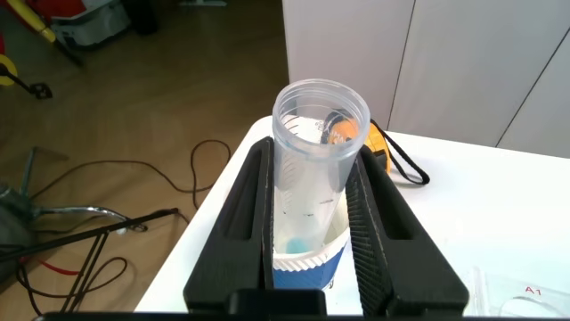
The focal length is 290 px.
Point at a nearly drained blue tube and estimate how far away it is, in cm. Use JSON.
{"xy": [313, 152], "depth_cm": 9.5}
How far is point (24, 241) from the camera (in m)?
1.05
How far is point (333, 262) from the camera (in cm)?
16.1
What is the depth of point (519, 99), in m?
0.91
